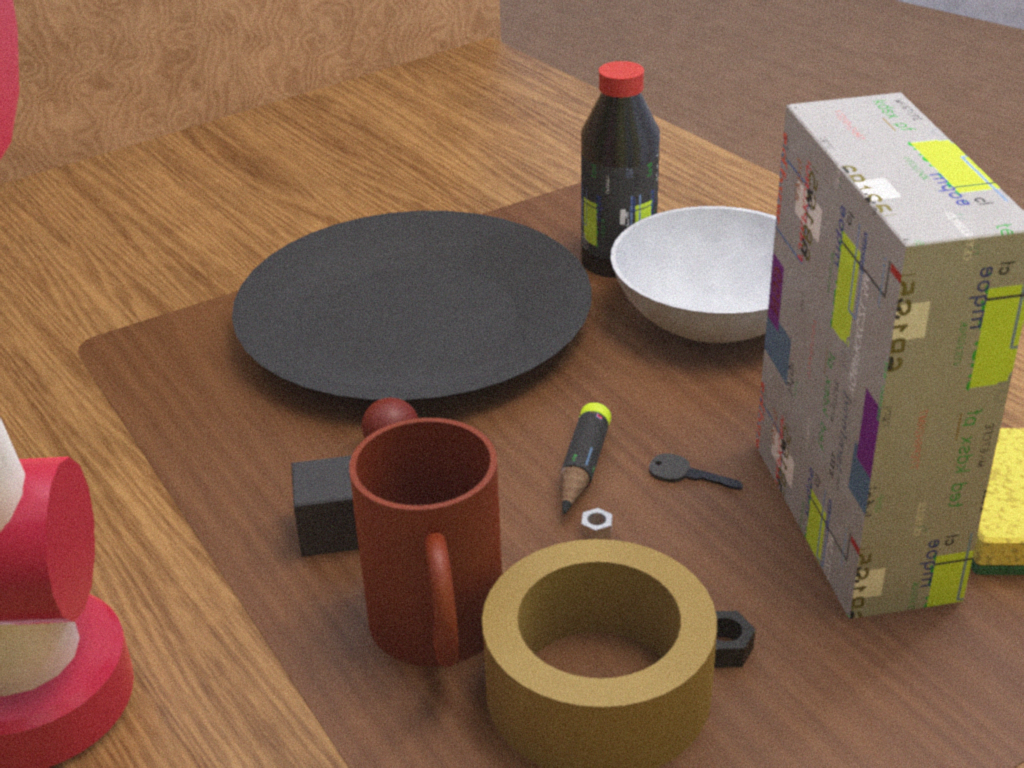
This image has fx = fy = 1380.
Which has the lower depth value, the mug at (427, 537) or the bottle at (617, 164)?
mug

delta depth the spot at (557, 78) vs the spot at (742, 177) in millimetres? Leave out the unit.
175

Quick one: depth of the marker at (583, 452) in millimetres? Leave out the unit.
794

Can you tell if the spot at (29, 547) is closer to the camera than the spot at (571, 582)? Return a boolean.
True

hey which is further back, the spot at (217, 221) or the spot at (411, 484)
spot at (217, 221)

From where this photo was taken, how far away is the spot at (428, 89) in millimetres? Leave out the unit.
1275

